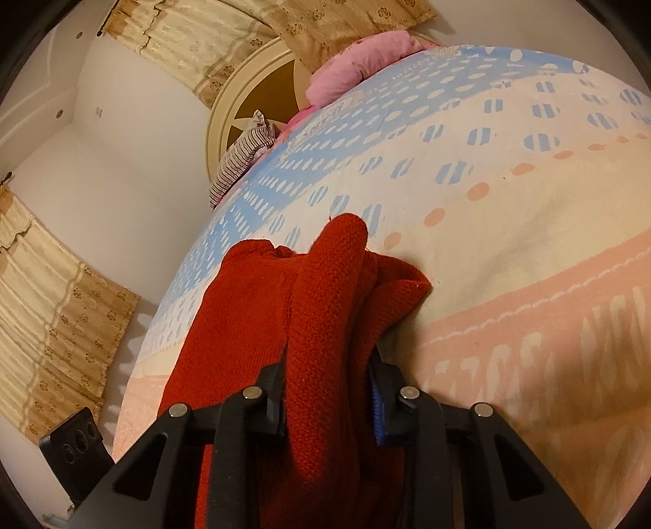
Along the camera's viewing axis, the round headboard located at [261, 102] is 125.4 cm out.
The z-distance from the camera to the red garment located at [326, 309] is 8.9 cm.
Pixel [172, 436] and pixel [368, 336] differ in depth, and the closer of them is pixel [172, 436].
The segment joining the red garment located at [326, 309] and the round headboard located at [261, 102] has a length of 168.2 cm.
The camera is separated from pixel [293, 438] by 6.7 cm.
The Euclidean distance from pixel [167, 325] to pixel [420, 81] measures 77.7 cm.
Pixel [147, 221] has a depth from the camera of 177.5 cm.
